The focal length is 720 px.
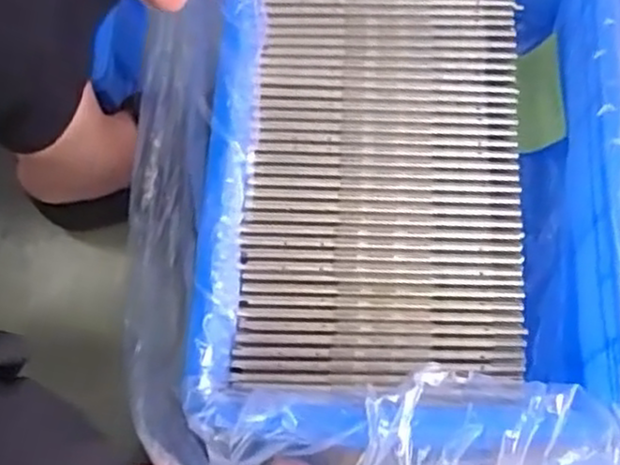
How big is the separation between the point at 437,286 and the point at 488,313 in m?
0.043

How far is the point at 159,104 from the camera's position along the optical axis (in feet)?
2.089

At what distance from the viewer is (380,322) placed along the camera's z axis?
0.531 meters

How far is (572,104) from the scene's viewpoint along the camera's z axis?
0.566m

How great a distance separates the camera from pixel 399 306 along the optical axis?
0.535 metres

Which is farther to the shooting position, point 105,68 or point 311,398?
point 105,68

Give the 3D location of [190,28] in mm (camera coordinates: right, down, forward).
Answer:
(-94, -164, 613)

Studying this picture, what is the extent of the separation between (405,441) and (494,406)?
6.3 centimetres

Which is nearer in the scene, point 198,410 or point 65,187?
point 198,410

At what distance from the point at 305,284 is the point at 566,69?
273 mm

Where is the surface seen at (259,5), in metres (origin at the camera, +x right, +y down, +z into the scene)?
(-0.040, -0.186, 0.617)

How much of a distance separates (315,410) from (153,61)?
0.338 m

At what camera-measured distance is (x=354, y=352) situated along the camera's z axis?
525 mm

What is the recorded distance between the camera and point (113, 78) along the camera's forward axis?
0.771 m

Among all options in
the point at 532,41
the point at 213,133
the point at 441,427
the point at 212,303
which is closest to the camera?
the point at 441,427

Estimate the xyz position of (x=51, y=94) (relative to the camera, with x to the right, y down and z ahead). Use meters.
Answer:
(-0.179, -0.095, 0.535)

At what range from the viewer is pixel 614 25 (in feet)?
1.804

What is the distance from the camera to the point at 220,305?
0.507 meters

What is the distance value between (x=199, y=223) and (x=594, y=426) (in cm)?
30.4

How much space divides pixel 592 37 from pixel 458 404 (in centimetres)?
30.9

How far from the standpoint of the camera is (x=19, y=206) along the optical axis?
2.789 feet

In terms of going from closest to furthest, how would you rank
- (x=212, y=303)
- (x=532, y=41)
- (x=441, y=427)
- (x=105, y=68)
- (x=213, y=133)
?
(x=441, y=427) → (x=212, y=303) → (x=213, y=133) → (x=532, y=41) → (x=105, y=68)

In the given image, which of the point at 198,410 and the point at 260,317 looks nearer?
the point at 198,410
